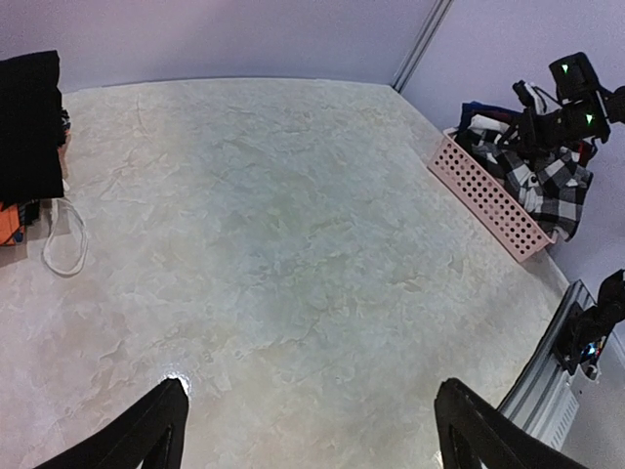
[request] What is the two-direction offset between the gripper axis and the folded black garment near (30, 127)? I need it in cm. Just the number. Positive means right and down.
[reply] -29.2, -7.8
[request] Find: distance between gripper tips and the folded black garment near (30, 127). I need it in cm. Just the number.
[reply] 36.7
